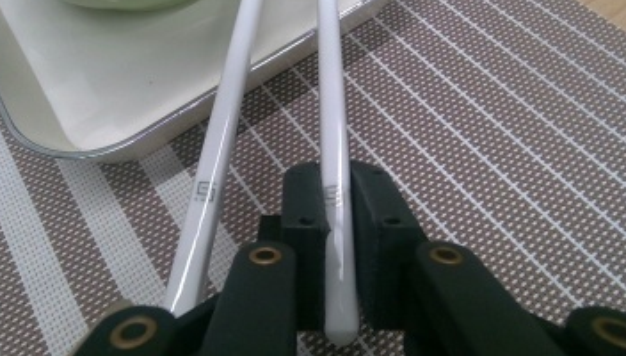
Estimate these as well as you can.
Please tell me the depth of the spot at <77, 255> as seen from the camera.
approximately 0.11 meters
Estimate the true distance between the spot at <497, 75> and the spot at <600, 159>.
approximately 0.04 meters
So how far away from us is the spot at <445, 129> in this picture?
approximately 0.13 meters
What depth does the camera see the spot at <497, 75> at?
approximately 0.13 meters
Tell me the distance from the viewpoint to the spot at <466, 25>.
approximately 0.14 meters
Find the distance between the spot at <401, 355> and the camera.
approximately 0.10 meters
Distance of the spot at <169, 182> from the lens?
approximately 0.12 meters
